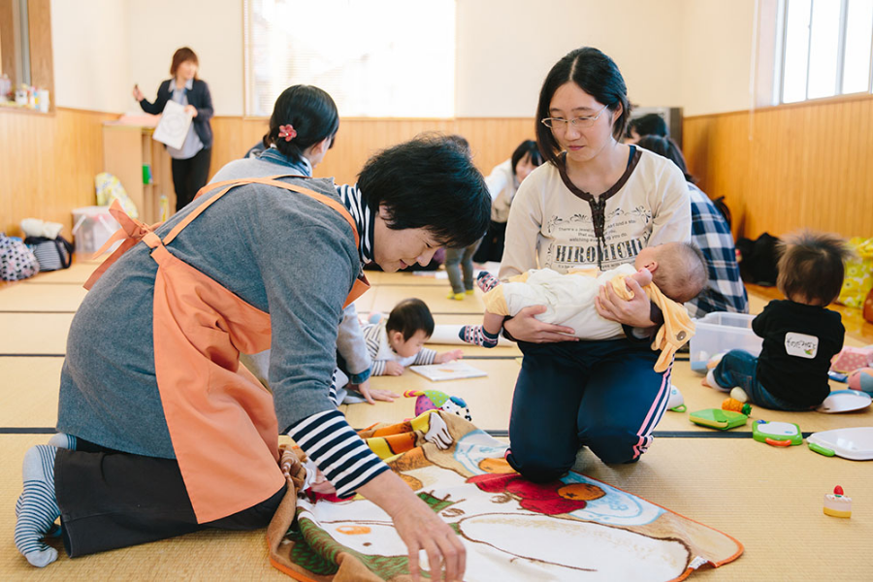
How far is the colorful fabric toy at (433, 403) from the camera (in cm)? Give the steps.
Endpoints: (404, 396), (465, 402)
True span: about 17.6 cm
Apparent span = sqrt((465 - 404)^2 + (402 - 396)^2) = 61 px
Focal length: about 770 px
Depth = focal length * true span / apparent span = 770 * 17.6 / 61 = 222.2 cm
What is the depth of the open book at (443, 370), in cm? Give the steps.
Endpoints: (410, 367), (487, 376)
True span: about 28.4 cm
Apparent span = sqrt((487 - 410)^2 + (376 - 367)^2) = 78 px
Depth = focal length * true span / apparent span = 770 * 28.4 / 78 = 280.4 cm
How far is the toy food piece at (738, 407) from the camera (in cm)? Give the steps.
Endpoints: (722, 402), (751, 409)
True span: about 9.3 cm
Apparent span = sqrt((751 - 722)^2 + (409 - 402)^2) = 30 px
Depth = focal length * true span / apparent span = 770 * 9.3 / 30 = 238.7 cm
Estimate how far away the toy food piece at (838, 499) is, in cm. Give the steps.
Endpoints: (837, 484), (837, 517)
True span: about 7.2 cm
Apparent span = 517 - 484 = 33 px
Depth = focal length * true span / apparent span = 770 * 7.2 / 33 = 168.0 cm
